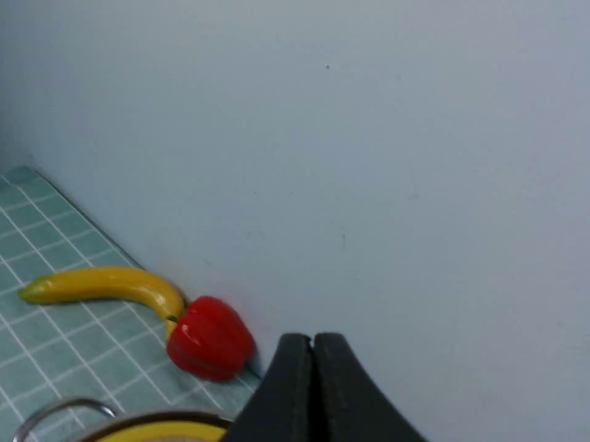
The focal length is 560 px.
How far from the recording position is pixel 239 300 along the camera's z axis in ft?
2.073

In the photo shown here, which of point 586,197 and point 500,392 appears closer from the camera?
point 586,197

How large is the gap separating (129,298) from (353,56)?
16.52 inches

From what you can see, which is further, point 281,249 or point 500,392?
point 281,249

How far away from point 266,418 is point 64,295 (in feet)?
2.135

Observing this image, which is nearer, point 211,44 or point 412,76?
point 412,76

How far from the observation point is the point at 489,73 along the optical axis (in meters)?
0.359

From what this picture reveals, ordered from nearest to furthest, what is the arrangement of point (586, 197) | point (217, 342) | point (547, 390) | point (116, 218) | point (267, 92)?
1. point (586, 197)
2. point (547, 390)
3. point (267, 92)
4. point (217, 342)
5. point (116, 218)

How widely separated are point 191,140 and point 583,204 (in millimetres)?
376

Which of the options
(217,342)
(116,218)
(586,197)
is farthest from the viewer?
(116,218)

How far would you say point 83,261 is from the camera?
742 millimetres

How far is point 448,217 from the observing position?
1.349ft

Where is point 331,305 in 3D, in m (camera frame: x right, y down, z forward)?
(0.035, 0.080, 0.526)

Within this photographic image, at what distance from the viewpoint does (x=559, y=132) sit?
1.120 feet

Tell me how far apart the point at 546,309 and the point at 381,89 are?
0.194m

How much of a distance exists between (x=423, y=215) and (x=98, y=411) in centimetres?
38.8

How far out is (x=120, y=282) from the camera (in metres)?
0.676

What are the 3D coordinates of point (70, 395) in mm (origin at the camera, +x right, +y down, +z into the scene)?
(-233, 182, 578)

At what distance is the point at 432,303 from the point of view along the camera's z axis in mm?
448

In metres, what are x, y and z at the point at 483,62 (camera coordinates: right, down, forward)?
(0.120, -0.101, 0.360)

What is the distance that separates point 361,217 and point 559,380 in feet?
0.618

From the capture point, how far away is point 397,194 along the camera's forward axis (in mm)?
433

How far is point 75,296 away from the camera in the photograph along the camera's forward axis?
2.212 feet
